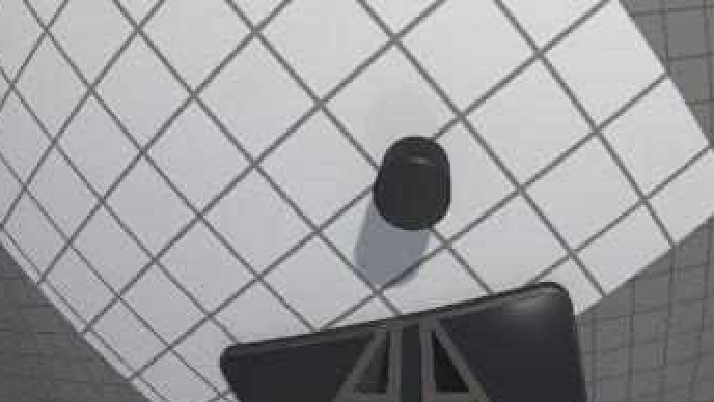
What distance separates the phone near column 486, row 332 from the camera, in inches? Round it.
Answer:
Somewhere near 8 in.
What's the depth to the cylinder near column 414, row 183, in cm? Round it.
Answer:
Somewhere near 16 cm.
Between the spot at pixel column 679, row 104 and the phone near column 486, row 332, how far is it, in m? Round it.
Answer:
Somewhere around 0.12 m.
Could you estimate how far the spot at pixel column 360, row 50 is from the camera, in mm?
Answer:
About 173 mm.
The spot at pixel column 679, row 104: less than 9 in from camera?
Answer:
yep
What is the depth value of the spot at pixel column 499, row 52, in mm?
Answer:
I'd say 166 mm.
